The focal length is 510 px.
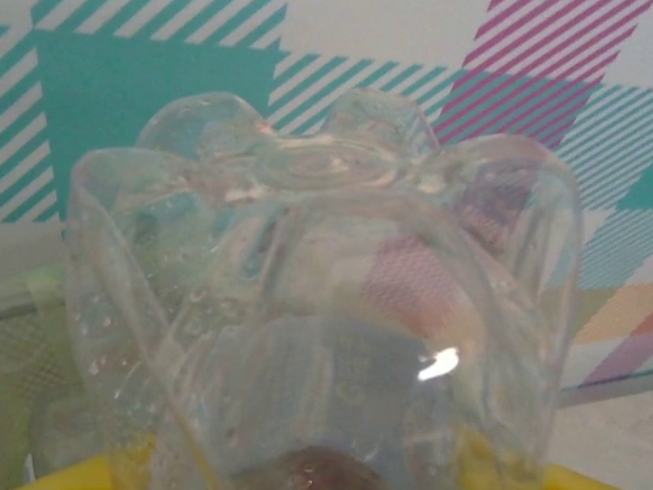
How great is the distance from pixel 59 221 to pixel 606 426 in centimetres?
57.0

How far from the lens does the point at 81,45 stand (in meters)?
0.18

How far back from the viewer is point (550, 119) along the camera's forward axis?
0.28 metres

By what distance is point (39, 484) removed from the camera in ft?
0.22

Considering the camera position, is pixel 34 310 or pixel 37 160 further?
pixel 37 160

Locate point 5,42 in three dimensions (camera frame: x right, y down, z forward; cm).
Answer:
(-10.9, -6.9, 17.0)

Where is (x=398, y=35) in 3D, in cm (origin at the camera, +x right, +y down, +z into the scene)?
(3.0, -8.6, 21.8)

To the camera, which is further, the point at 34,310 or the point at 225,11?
the point at 225,11

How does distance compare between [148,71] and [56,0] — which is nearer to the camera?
[56,0]

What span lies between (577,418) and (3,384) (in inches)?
21.87

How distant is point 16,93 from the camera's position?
0.600ft

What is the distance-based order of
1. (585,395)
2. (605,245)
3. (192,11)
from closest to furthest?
1. (192,11)
2. (605,245)
3. (585,395)

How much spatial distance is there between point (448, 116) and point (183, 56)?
0.429 ft

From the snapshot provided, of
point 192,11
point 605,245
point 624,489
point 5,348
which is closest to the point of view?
point 5,348

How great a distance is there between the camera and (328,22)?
204 mm

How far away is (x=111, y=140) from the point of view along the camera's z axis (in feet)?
0.68

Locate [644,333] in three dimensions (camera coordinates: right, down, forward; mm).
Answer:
(341, 95, 557)

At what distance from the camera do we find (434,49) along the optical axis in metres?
0.23

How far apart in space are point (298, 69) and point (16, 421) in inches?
6.84

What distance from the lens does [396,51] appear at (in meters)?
0.22

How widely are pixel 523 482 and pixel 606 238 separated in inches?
14.56

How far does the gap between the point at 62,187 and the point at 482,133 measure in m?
0.21

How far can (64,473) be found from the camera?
0.233 feet
